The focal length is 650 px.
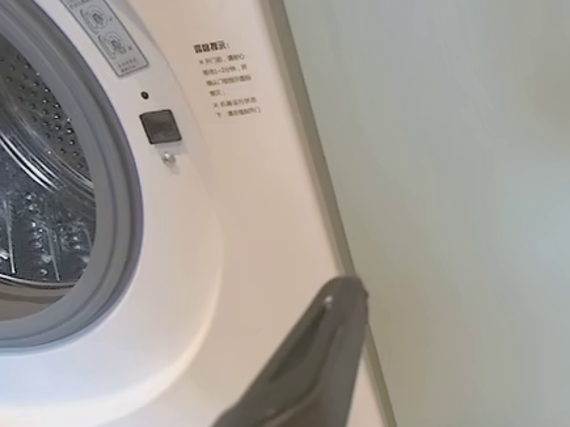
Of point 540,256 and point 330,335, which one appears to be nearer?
point 330,335

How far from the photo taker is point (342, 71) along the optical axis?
40.7 centimetres

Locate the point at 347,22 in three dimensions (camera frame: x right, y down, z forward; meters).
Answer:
(0.036, -0.114, 0.392)

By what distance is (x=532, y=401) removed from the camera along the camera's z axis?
1.589 ft

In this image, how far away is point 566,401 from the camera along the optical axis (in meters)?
0.475

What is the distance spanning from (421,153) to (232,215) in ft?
0.465

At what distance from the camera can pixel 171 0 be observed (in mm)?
419

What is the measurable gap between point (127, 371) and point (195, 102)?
27.1cm

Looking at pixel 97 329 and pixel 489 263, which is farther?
pixel 97 329

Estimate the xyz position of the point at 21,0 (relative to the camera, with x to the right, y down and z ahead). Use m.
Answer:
(-0.161, -0.136, 0.474)

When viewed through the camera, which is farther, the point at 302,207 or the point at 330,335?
the point at 302,207

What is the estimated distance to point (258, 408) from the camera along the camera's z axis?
87mm

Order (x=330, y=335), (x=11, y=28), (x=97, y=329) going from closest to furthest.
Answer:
(x=330, y=335) < (x=11, y=28) < (x=97, y=329)

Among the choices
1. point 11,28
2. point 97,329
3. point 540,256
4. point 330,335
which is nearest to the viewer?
point 330,335

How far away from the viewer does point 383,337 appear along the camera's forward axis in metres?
0.494

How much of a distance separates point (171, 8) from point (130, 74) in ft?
0.223

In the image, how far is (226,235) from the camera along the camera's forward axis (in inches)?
19.30

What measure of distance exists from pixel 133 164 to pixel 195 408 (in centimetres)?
21.4

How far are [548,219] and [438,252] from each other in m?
0.081

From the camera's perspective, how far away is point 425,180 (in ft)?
1.389

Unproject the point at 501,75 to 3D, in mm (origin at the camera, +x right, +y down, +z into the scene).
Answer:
(127, -85, 375)

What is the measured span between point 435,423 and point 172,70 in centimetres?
33.3

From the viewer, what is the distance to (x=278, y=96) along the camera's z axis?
0.427m
